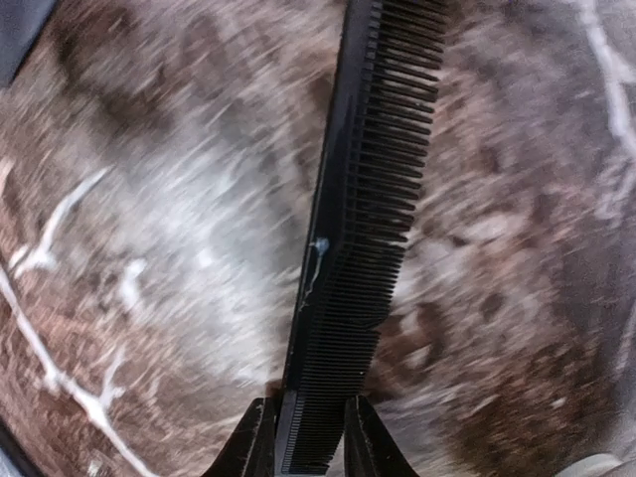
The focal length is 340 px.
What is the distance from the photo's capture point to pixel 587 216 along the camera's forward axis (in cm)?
7.3

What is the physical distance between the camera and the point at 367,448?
65 mm

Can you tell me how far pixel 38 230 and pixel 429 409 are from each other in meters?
0.147

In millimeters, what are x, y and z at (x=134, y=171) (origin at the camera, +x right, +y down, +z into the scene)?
(-50, -19, 87)

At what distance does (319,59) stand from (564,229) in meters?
0.079

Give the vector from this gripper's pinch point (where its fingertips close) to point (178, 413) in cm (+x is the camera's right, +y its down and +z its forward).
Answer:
(-4.7, 1.1, 1.1)

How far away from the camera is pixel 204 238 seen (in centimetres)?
8.9

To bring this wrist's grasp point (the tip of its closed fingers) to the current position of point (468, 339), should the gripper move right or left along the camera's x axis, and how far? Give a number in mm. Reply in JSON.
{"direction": "right", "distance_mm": 44}

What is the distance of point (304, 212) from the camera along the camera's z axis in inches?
3.30

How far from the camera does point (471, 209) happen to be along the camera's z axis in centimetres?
7.8

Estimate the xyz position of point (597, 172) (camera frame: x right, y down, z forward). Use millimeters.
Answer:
(81, -19, 70)

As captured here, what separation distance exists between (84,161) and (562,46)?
5.68 inches

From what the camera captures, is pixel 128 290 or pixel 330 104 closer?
pixel 330 104

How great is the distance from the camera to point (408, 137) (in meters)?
0.075

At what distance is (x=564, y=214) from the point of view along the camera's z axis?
0.075m

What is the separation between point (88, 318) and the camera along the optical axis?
0.333ft

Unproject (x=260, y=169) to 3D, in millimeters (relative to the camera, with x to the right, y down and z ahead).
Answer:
(-12, -17, 83)

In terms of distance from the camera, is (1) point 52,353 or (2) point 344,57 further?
(1) point 52,353

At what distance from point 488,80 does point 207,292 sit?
0.094m

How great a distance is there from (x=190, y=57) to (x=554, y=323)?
0.128 metres

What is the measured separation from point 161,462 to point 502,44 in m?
0.189

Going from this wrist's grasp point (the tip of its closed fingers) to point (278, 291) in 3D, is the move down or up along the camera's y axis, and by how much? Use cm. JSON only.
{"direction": "up", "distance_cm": 3.8}

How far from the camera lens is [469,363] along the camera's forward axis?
0.087 metres

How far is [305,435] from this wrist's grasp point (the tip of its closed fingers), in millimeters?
10
